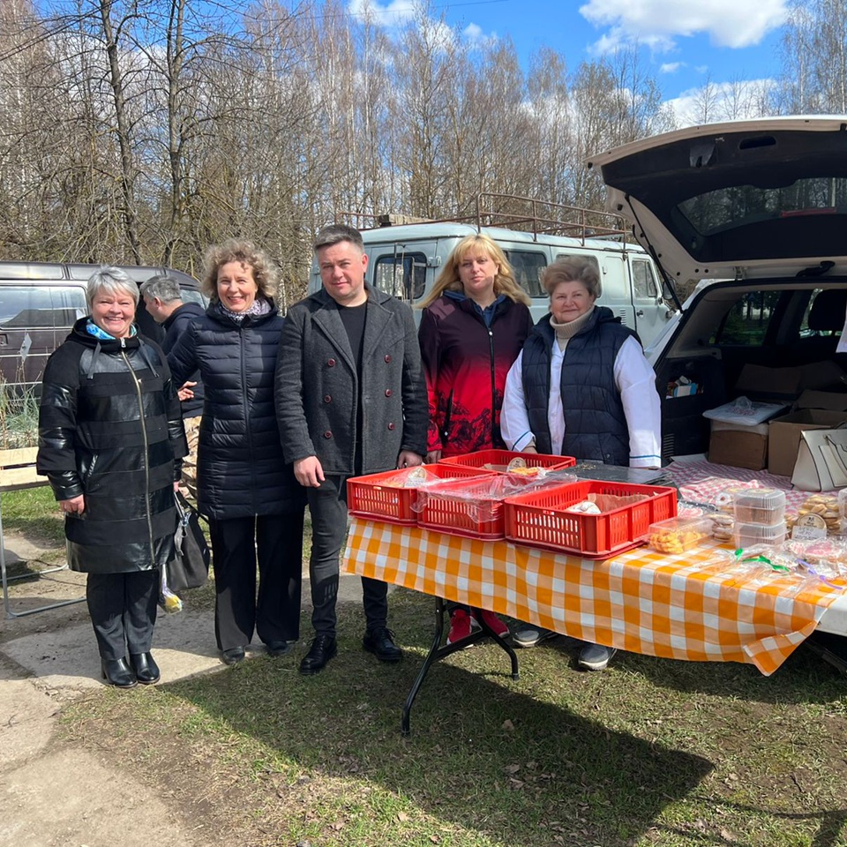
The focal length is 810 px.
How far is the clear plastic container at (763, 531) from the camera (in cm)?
221.5
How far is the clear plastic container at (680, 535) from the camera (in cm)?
229.3
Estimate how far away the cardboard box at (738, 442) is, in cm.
420.3
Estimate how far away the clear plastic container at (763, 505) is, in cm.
222.9
